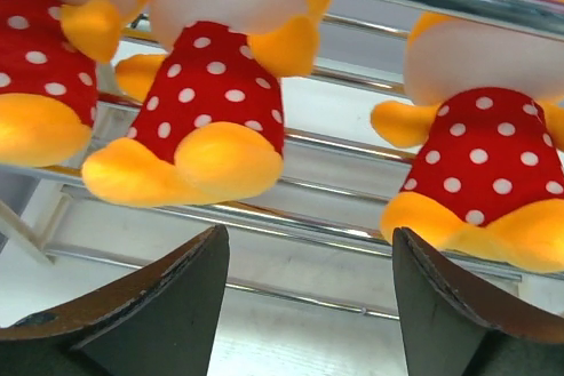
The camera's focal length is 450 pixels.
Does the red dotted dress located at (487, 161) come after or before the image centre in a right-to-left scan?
before
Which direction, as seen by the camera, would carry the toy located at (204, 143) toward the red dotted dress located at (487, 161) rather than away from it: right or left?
right
